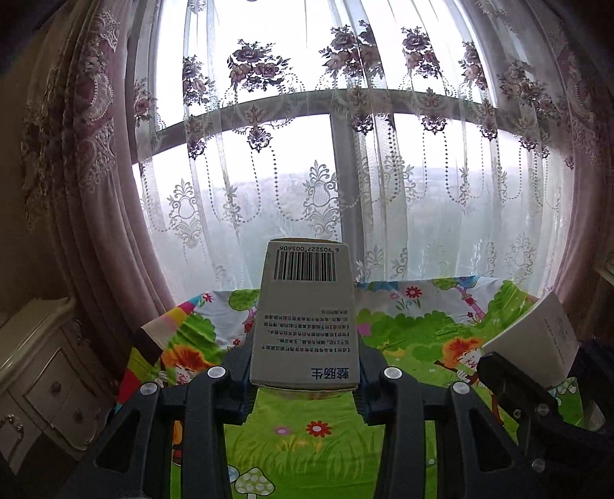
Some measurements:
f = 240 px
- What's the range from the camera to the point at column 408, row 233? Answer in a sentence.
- That's 60.3 centimetres.
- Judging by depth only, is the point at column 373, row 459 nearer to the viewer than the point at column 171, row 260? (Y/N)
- Y
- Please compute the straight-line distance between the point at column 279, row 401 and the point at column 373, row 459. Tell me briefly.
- About 19.7 centimetres apart.
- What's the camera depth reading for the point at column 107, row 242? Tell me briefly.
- 41.2 centimetres, roughly.
